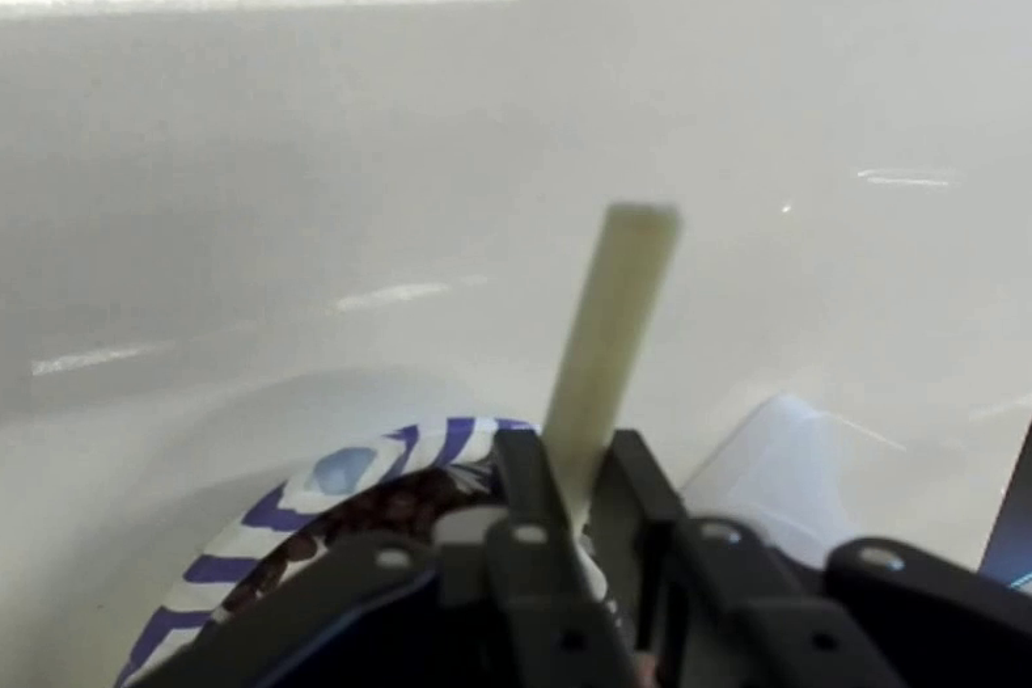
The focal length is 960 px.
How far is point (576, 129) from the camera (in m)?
0.239
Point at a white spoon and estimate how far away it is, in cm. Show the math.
Pixel: (613, 326)
Edges: (564, 349), (633, 370)
Span in pixels = sqrt((633 - 564)^2 + (370 - 349)^2) = 72 px
Physical span ≈ 1.1 cm
Depth = focal length * physical span / span in pixels = 960 * 1.1 / 72 = 14.7 cm
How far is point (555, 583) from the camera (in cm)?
11.6
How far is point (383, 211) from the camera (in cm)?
22.0
